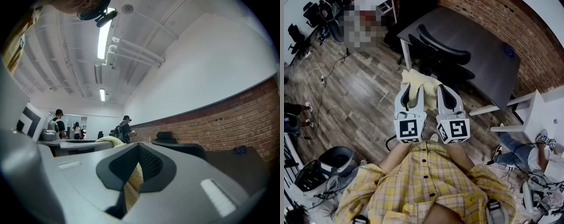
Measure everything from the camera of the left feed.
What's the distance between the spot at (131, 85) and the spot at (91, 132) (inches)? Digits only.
143.0
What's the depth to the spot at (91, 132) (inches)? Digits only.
133.9
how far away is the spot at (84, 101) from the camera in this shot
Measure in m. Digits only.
3.663
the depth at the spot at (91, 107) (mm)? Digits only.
3790
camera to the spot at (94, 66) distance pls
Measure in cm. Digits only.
143.7
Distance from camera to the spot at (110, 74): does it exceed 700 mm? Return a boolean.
true
